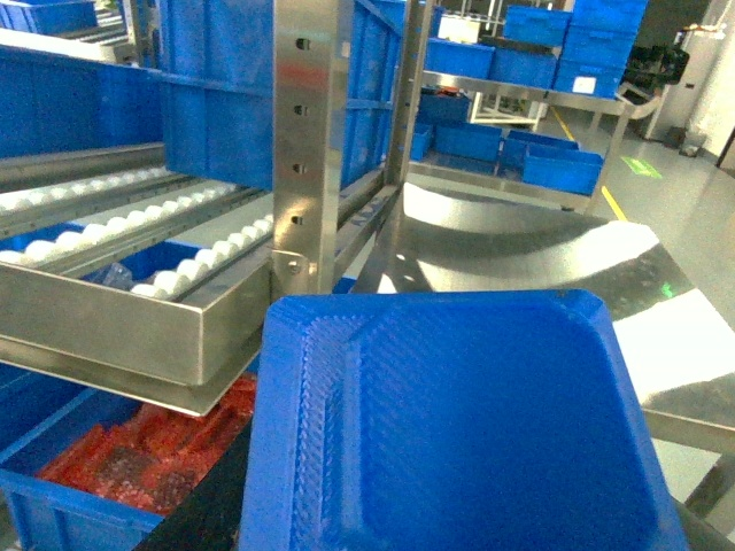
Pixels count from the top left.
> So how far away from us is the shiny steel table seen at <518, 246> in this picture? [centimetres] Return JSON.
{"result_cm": 85.4}
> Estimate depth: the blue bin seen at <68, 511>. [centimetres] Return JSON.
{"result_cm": 60.8}
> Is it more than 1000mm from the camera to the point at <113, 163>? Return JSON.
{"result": false}
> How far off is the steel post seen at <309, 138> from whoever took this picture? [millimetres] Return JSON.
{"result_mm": 394}
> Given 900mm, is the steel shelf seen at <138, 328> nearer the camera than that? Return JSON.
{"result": true}
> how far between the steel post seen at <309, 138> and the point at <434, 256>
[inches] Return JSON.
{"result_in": 16.5}
